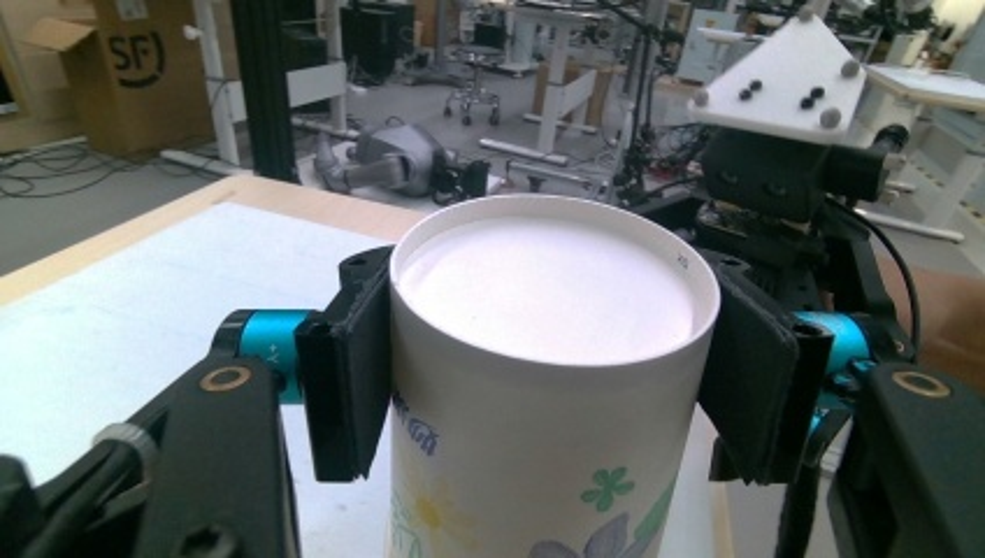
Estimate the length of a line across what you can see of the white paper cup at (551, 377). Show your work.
Actual span: about 4.8 cm
Edge pixels: (395, 376), (699, 378)
Apparent span = sqrt((699 - 395)^2 + (378 - 376)^2) = 304 px
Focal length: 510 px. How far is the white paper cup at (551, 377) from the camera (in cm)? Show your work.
Depth = focal length * actual span / apparent span = 510 * 4.8 / 304 = 8.1 cm
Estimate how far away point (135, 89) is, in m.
2.063
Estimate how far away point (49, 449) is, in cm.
27.6
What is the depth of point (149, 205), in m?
1.823
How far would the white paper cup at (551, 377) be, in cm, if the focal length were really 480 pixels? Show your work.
Depth = focal length * actual span / apparent span = 480 * 4.8 / 304 = 7.6 cm
